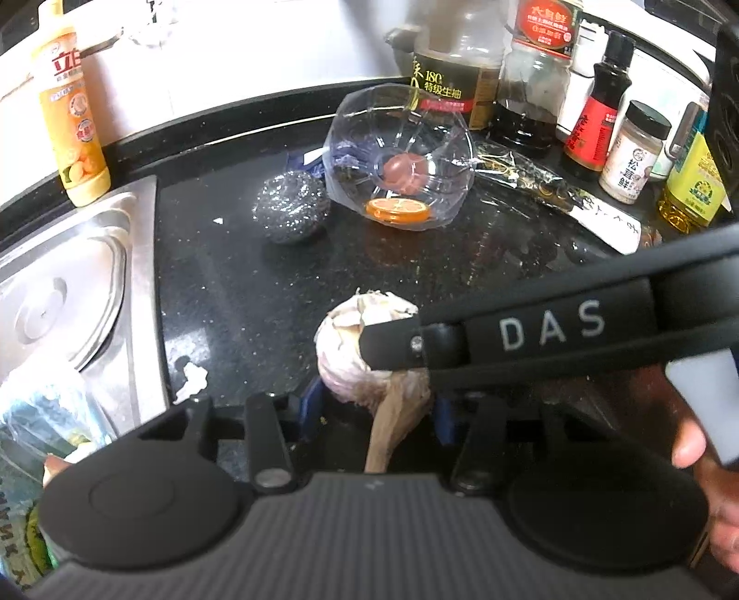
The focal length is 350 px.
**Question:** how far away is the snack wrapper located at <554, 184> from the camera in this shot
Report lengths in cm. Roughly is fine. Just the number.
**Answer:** 27

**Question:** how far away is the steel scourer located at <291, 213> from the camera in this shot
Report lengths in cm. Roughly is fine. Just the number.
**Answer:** 22

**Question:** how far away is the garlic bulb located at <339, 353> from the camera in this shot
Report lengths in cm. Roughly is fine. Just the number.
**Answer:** 14

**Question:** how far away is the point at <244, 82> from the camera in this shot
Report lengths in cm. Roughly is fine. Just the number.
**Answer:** 33

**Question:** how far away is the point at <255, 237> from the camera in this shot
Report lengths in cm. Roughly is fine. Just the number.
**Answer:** 24

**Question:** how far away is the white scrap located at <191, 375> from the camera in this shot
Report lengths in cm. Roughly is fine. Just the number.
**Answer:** 17

